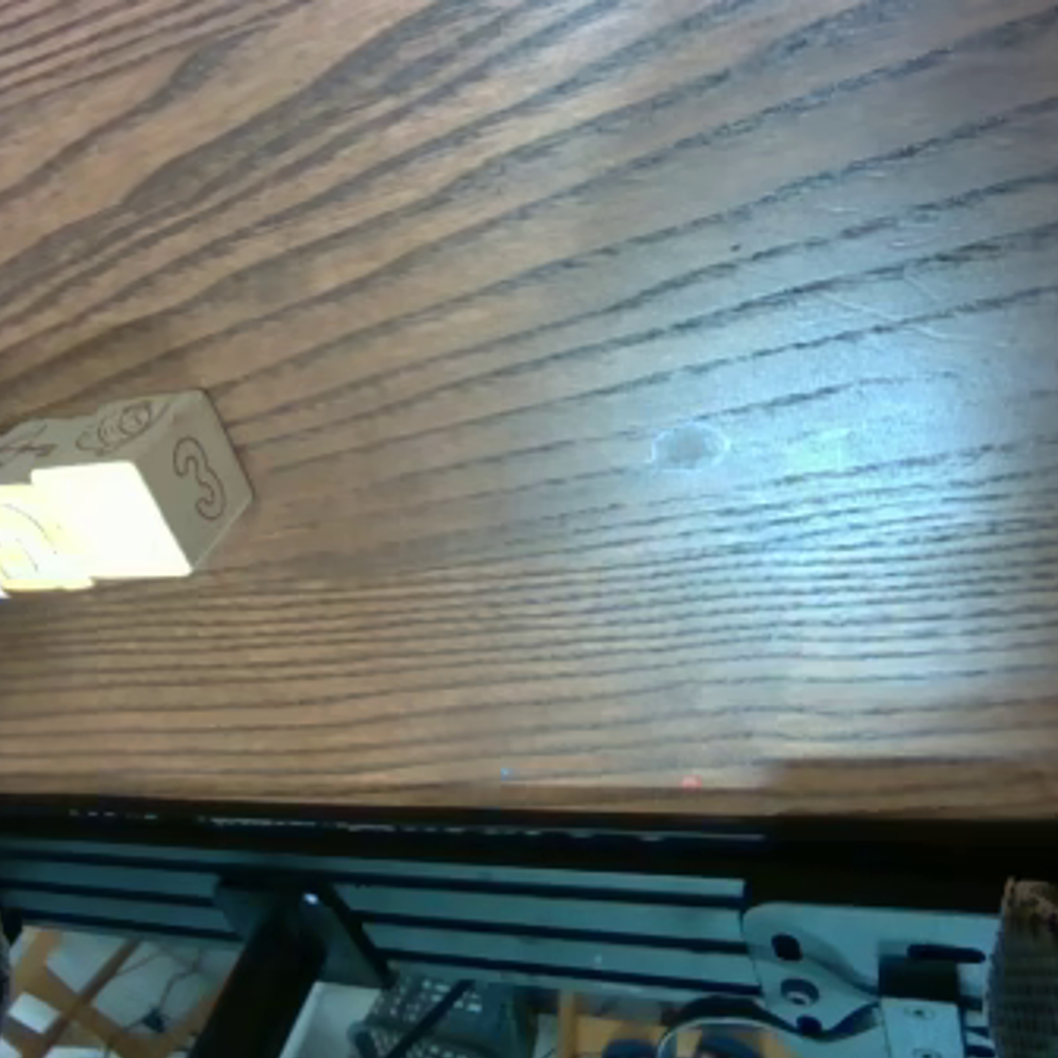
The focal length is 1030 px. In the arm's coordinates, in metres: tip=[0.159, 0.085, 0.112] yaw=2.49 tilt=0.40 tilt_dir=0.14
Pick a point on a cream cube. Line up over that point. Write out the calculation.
Cream cube: at (146, 486)
Going straight down, the gripper lands at: (690, 334)
Offset right in the picture: about -0.104 m
Offset up in the picture: about -0.037 m
Picture right, in the arm's axes = (cos(yaw), sin(yaw)) = (cos(2.49), sin(2.49)) = (-0.795, 0.606)
Picture up, in the arm's axes = (-sin(yaw), cos(yaw)) = (-0.606, -0.795)
Move = offset right * picture right + offset up * picture up = -0.104 * (-0.795, 0.606) + (-0.037) * (-0.606, -0.795) = (0.105, -0.034) m
Target = tip + move = (0.159, 0.085) + (0.105, -0.034) = (0.264, 0.051) m
Length of the move = sqrt(0.105^2 + (-0.034)^2) = 0.110 m
Lined up before moving (within 0.02 m)? 0.110 >= 0.02, so no
